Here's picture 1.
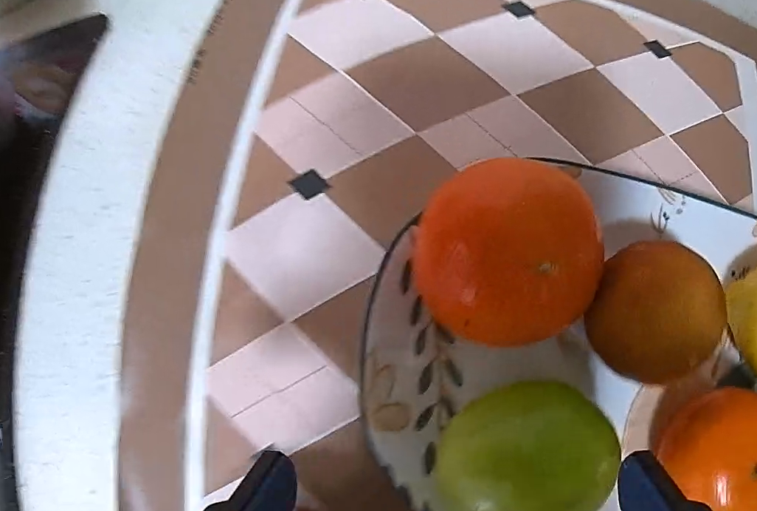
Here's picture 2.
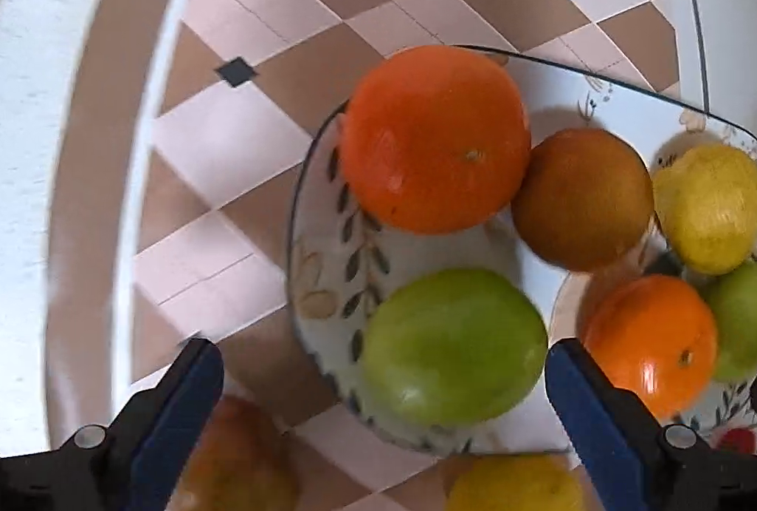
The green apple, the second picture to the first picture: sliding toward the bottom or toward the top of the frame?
toward the bottom
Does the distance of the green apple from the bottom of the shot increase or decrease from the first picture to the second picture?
increase
